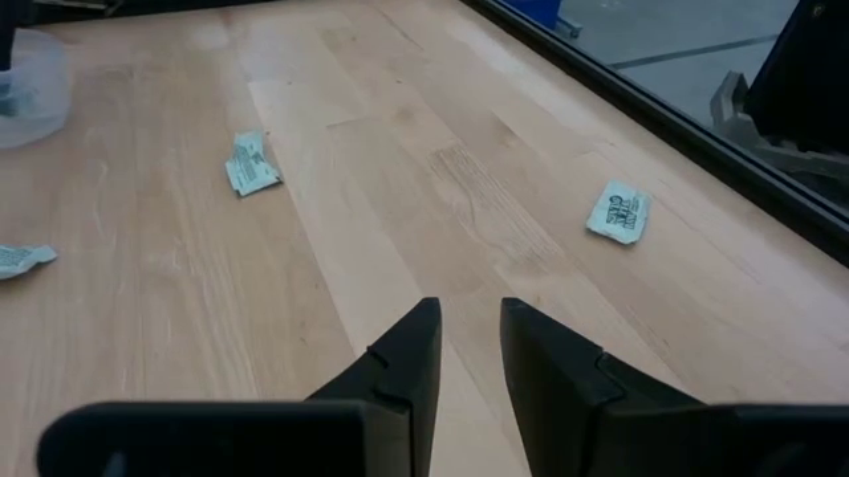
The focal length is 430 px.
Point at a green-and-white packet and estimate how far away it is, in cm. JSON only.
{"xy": [252, 174], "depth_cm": 30.1}
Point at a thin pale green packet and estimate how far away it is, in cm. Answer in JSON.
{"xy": [620, 211], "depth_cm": 29.3}
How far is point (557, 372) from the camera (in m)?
0.069
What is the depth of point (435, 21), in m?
0.520
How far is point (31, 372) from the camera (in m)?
0.199
